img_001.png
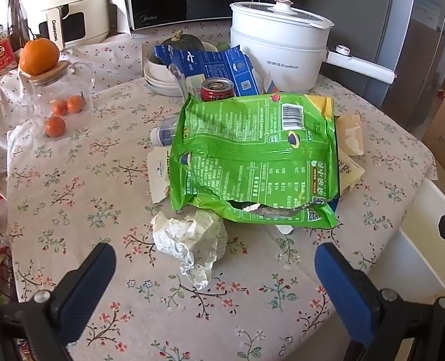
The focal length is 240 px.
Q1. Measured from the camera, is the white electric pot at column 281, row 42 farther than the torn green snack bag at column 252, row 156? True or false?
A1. True.

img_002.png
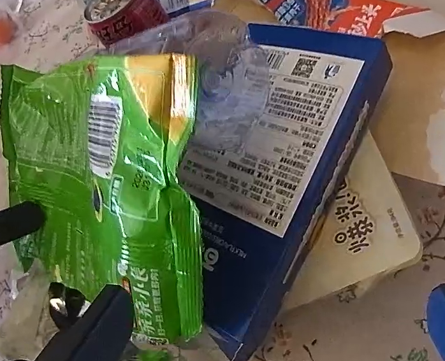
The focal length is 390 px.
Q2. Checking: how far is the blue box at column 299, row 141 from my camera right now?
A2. 17.8 centimeters.

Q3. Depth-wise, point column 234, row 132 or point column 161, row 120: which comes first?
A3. Point column 161, row 120.

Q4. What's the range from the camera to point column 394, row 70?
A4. 20.8 centimeters.

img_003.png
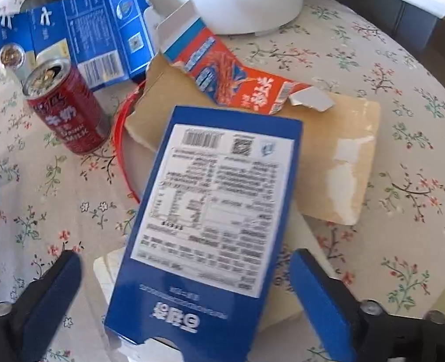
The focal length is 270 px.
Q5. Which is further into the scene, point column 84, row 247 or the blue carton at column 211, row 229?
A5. Point column 84, row 247.

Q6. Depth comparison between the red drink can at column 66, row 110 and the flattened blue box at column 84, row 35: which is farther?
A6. The flattened blue box.

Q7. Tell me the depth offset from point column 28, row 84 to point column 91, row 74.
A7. 6.7 centimeters.

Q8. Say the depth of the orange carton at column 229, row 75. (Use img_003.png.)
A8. 23.2 centimeters.

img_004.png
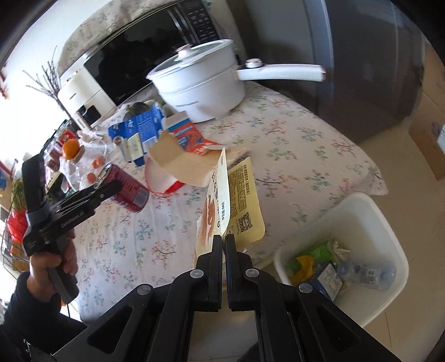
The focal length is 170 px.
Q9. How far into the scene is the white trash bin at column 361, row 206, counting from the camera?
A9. 25.1 centimeters.

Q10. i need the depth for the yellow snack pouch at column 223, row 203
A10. 13.7 centimeters.

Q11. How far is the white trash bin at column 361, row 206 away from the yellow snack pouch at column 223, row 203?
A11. 29.1 centimeters.

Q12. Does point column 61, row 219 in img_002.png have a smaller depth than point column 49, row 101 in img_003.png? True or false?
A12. False.

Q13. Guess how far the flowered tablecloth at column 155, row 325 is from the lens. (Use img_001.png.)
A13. 19.1 centimeters.

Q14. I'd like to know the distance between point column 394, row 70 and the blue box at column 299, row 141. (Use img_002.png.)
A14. 8.5 centimeters.

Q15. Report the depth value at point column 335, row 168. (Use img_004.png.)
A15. 23.8 centimeters.

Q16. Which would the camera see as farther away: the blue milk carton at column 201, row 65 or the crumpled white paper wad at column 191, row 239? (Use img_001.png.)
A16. The blue milk carton.

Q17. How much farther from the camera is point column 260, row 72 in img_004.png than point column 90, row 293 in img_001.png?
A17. 22.6 centimeters.

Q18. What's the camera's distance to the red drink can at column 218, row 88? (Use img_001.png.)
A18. 32.6 centimeters.

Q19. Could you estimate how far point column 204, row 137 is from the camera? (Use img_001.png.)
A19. 24.6 centimeters.

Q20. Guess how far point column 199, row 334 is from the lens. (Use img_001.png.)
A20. 18.9 centimeters.

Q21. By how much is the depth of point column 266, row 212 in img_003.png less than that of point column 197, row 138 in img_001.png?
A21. 10.5 centimeters.

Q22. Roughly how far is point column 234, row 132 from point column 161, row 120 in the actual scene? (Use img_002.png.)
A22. 6.8 centimeters.

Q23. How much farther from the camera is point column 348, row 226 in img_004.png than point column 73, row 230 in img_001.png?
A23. 7.3 centimeters.

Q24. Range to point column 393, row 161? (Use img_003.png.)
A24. 21.3 centimeters.

